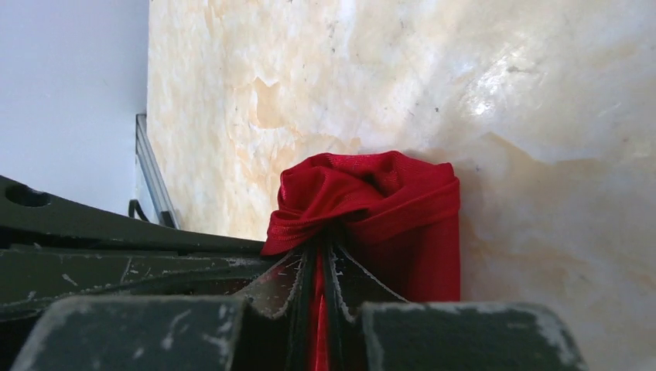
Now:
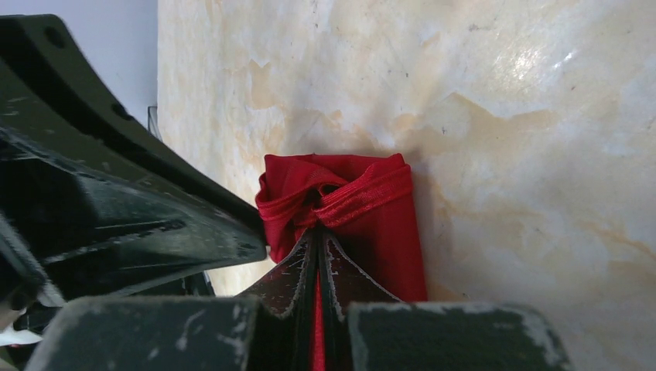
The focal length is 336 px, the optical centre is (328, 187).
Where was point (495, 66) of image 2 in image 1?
[538, 110]
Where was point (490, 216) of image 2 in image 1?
[529, 258]
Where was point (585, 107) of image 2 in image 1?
[640, 160]
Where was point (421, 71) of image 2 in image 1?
[453, 107]
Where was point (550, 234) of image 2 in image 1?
[597, 283]
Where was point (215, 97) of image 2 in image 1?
[214, 111]
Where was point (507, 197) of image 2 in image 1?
[548, 242]
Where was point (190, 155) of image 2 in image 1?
[185, 168]
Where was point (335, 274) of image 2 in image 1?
on the gripper
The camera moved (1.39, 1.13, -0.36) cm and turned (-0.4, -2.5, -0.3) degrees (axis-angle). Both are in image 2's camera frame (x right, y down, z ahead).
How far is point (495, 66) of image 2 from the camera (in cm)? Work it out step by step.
In image 1: (538, 110)
Lens distortion: small
With the camera's turn undone = (538, 110) rotated by (0.4, 2.5, 0.3) degrees = (560, 106)
Parallax in x = 560 - 495 = 65 px
Pixels from centre = 560 - 328 = 232 px
Depth = (focal length * move right - pixels from centre * move ahead) / parallax = (336 * 1.39 - 232 * (-0.36)) / 65 = (467.04 - (-83.52)) / 65 = 550.56 / 65 = 8.5 cm
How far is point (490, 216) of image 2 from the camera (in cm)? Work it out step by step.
In image 1: (529, 258)
Lens distortion: small
With the camera's turn undone = (529, 258) rotated by (0.4, 2.5, 0.3) degrees = (549, 259)
Parallax in x = 549 - 490 = 59 px
Pixels from centre = 549 - 328 = 221 px
Depth = (focal length * move right - pixels from centre * move ahead) / parallax = (336 * 1.39 - 221 * (-0.36)) / 59 = (467.04 - (-79.56)) / 59 = 546.6 / 59 = 9.3 cm
